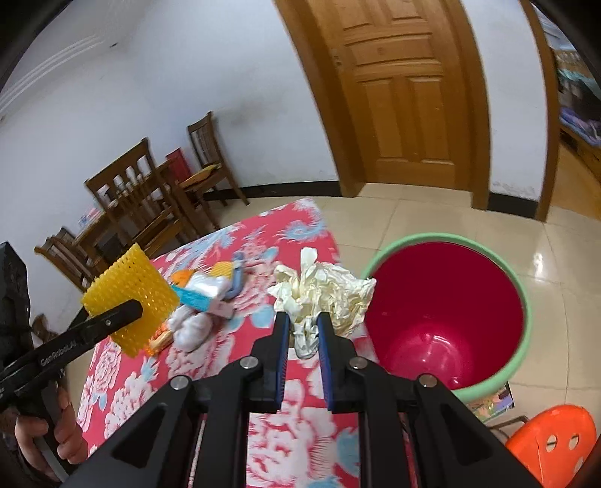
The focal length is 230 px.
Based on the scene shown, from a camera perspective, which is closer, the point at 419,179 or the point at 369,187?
the point at 419,179

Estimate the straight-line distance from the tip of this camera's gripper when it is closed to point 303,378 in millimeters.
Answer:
115

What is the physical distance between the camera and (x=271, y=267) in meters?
0.355

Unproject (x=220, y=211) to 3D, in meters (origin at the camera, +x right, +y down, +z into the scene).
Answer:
(-0.801, -0.489, 2.161)

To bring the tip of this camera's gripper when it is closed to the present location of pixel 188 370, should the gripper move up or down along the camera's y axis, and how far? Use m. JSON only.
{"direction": "down", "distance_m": 0.108}

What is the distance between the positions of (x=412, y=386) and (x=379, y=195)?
1545mm

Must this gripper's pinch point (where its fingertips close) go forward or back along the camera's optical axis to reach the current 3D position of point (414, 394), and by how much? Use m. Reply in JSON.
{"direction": "back", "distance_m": 0.067}

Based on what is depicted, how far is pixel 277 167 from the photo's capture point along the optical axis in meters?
1.699

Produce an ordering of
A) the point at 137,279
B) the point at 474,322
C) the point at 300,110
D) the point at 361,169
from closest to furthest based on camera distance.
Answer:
the point at 137,279
the point at 474,322
the point at 300,110
the point at 361,169

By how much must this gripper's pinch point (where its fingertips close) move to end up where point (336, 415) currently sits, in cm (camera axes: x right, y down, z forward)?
(3.1, 10.2, 4.3)

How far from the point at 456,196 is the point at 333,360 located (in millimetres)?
1530

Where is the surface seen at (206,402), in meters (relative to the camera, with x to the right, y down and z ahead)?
(-0.031, 0.046, 0.060)

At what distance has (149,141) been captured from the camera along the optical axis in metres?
2.222

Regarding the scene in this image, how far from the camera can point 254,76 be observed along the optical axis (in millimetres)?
1159

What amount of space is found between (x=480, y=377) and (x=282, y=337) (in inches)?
16.11

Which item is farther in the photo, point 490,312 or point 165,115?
point 165,115

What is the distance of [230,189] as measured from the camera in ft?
6.988

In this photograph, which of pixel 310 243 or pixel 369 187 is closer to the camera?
pixel 310 243

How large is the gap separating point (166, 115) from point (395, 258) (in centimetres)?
259.6

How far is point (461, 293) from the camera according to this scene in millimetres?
330

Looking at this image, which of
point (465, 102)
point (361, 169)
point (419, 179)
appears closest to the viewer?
point (465, 102)

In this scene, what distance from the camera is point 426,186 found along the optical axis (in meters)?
1.348

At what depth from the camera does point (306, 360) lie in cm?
22.4

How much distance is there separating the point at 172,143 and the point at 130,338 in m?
2.663

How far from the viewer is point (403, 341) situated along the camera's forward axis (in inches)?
17.13

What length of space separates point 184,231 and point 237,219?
63.8 cm

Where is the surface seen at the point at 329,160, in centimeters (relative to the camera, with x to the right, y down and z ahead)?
(19.3, -67.4, 143.0)
